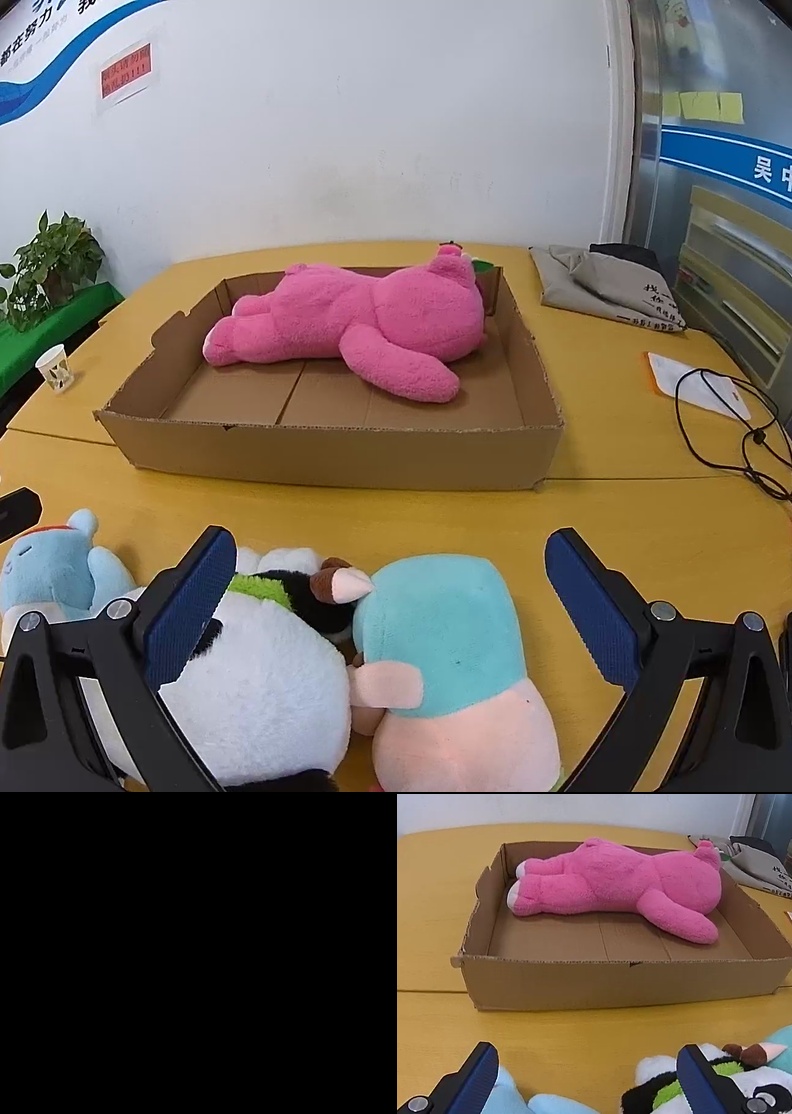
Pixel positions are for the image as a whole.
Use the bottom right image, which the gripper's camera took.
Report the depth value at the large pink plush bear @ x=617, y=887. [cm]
42.4 centimeters
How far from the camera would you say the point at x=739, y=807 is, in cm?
93.4 centimeters
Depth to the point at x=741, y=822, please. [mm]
975 millimeters
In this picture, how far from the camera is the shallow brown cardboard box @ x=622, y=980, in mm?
297 millimeters
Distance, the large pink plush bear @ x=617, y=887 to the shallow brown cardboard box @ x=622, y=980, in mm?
180 millimeters
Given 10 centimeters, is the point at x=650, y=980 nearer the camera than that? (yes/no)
no
